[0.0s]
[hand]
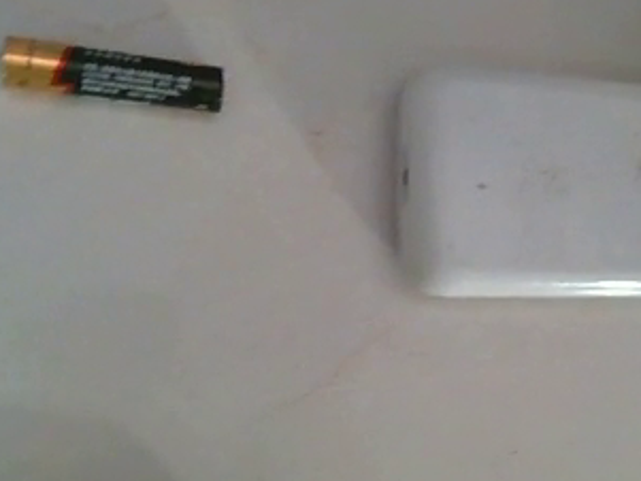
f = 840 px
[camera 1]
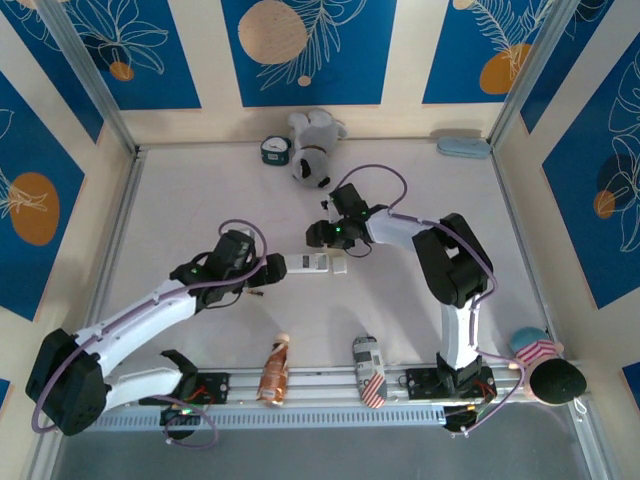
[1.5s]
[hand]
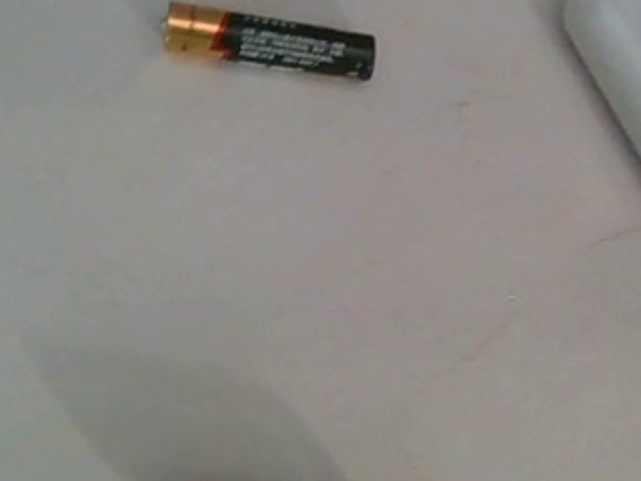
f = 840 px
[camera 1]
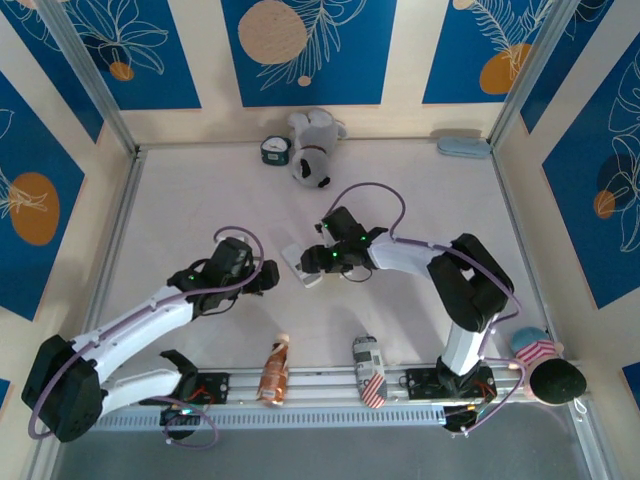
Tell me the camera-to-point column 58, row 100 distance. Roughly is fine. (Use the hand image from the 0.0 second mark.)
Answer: around 18 cm
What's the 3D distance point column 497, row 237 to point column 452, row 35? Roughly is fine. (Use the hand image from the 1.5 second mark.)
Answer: around 5 cm
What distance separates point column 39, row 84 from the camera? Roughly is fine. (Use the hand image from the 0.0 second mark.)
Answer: around 18 cm
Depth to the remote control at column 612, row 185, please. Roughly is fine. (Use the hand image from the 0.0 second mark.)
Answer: around 19 cm
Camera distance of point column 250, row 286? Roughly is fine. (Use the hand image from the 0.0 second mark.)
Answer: around 19 cm
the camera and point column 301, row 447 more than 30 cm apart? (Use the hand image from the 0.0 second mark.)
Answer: no
